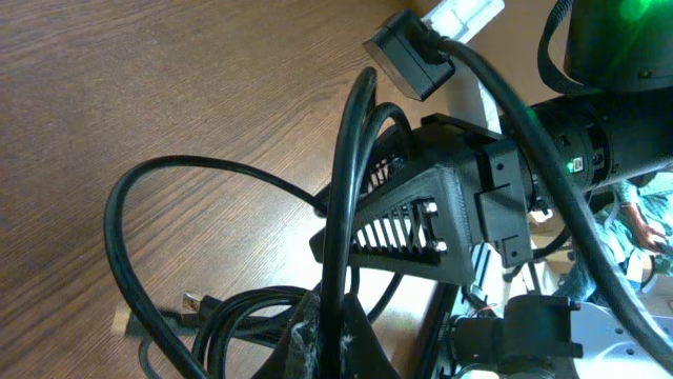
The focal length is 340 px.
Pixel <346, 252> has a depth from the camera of 9 cm.
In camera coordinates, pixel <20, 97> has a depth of 25 cm.
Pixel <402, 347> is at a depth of 42 cm.
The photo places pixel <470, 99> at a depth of 17 cm.
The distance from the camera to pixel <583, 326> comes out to 33 cm.
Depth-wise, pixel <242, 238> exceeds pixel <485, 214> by 18 cm.
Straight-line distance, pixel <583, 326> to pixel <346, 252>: 36 cm.
